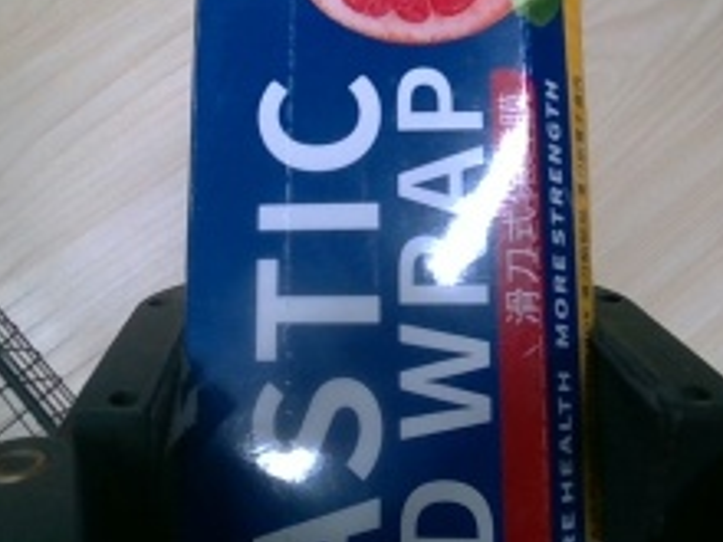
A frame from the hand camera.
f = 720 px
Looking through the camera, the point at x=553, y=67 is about 3.4 inches away.
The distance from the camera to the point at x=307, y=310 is 3.2 inches.
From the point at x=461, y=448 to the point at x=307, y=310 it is 0.9 inches.
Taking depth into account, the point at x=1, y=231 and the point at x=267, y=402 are 10.5 inches apart.
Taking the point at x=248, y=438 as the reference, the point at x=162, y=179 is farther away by 9.4 inches.
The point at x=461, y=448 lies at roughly 3.1 inches from the camera.
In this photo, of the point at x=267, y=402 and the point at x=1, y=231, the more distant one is the point at x=1, y=231.
